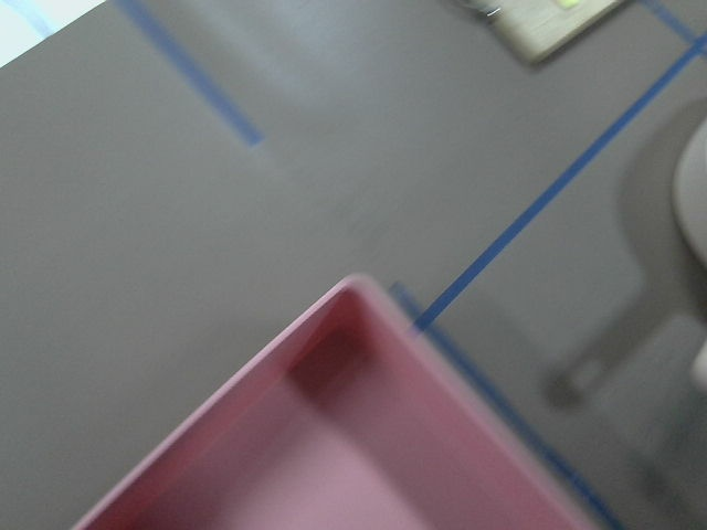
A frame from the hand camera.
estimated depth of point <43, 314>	385 mm
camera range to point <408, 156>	452 mm
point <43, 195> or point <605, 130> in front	Point <43, 195>
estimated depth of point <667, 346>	431 mm
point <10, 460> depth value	357 mm
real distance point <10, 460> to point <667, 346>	514 mm
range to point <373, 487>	375 mm
